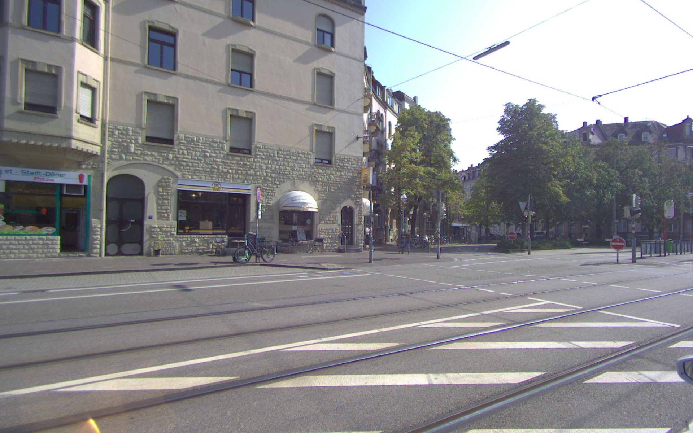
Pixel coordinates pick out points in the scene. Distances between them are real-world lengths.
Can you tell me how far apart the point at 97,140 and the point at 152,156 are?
84.8 inches

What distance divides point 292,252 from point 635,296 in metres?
14.2

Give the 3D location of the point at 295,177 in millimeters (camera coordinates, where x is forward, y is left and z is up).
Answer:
(20564, 3085, 2307)

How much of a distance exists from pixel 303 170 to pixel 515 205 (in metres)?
21.3

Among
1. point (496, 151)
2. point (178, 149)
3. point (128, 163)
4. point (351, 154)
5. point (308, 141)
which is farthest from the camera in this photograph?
point (496, 151)

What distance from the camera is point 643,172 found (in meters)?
43.6

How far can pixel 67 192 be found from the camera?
15074 mm

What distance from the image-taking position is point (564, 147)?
3099 centimetres

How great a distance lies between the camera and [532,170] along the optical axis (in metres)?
30.5

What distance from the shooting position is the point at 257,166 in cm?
1936

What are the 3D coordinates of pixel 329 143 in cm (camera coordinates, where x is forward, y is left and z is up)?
(2198, 120, 449)

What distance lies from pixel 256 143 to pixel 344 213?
8.62 meters

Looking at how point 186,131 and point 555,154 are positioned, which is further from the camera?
point 555,154

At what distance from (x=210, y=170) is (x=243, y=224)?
3345 mm

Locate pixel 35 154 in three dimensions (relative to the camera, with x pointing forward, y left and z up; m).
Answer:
(14.06, 12.43, 2.45)

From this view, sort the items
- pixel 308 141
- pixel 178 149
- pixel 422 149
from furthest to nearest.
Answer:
pixel 422 149
pixel 308 141
pixel 178 149

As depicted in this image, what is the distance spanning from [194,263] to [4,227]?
752cm

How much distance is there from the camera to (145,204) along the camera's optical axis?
648 inches

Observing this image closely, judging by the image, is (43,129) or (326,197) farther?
(326,197)

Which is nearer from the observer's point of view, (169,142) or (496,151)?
(169,142)

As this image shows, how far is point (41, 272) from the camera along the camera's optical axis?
11141 mm

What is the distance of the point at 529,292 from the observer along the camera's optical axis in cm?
815

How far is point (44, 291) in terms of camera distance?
340 inches
